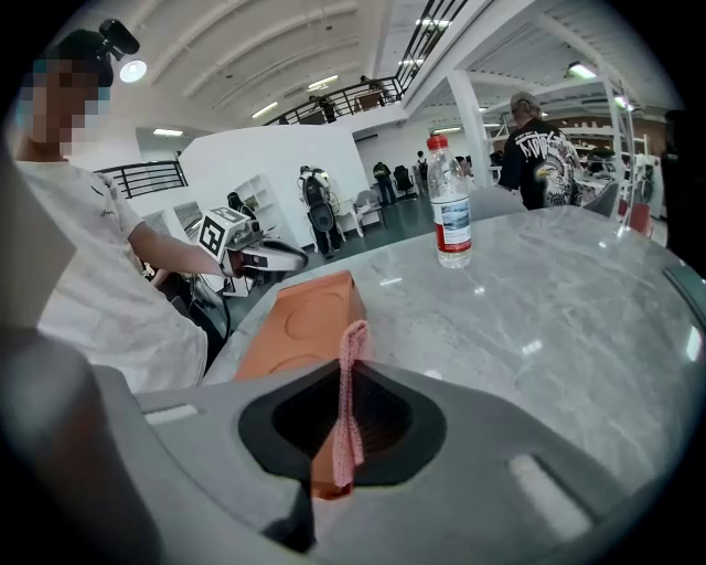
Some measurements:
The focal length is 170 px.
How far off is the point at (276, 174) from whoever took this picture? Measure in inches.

The depth is 112.6 inches.

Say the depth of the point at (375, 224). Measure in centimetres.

Roughly 338.7 centimetres.

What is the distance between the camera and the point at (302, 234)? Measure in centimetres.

It's 343.6 centimetres away.

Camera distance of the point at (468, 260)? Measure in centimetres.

Looks like 27.5 centimetres.

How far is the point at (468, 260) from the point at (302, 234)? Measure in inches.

Roughly 137.8 inches in a straight line.

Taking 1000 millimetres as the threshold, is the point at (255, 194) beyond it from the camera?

Yes

